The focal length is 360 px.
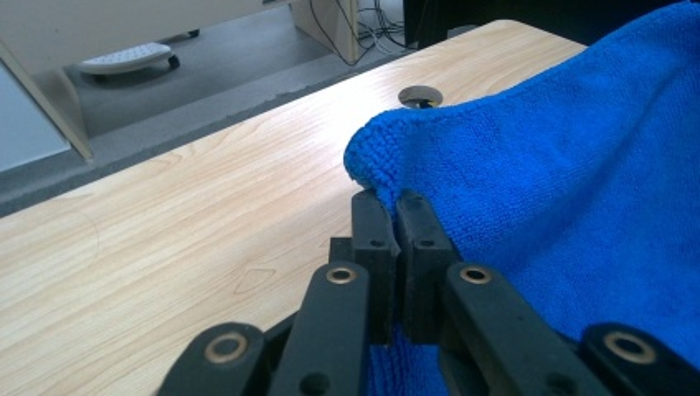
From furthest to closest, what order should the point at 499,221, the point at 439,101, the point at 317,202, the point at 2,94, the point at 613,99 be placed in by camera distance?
the point at 2,94
the point at 439,101
the point at 317,202
the point at 613,99
the point at 499,221

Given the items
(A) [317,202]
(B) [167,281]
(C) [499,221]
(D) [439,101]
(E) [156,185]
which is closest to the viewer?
(C) [499,221]

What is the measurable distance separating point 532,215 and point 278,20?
2165mm

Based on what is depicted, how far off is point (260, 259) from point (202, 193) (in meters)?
0.094

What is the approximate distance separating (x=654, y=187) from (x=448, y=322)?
0.657 ft

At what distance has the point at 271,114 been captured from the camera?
0.390 metres

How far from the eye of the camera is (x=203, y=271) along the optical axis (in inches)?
10.26

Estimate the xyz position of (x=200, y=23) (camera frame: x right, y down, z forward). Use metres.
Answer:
(-0.525, -0.610, 1.245)

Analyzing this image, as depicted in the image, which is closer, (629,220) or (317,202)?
(629,220)

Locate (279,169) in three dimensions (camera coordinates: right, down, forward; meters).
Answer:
(-0.065, -0.027, 0.331)

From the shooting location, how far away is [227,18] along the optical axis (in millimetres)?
1279

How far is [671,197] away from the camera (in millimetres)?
198

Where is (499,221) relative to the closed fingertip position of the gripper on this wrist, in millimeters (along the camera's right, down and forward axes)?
(50, 2, 31)

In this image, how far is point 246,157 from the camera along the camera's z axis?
34.5 cm

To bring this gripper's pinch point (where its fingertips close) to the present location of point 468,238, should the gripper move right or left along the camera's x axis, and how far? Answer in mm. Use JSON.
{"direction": "right", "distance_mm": 35}

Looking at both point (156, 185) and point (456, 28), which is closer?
point (156, 185)

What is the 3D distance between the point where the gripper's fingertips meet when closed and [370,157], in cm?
2.1

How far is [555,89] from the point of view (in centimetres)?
17.9

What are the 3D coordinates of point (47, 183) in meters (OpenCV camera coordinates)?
(-1.007, -0.047, 1.178)

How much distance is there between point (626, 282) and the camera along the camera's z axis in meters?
0.198

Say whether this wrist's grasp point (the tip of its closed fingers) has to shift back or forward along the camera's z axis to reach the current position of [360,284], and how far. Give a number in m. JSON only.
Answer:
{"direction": "back", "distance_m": 0.045}

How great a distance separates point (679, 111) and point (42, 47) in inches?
56.71

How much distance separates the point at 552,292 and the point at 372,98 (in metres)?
0.282

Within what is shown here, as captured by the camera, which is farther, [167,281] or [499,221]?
[167,281]

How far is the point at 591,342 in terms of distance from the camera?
0.184 feet

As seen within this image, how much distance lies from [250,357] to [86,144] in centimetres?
155.9

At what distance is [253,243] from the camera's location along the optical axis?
0.905ft
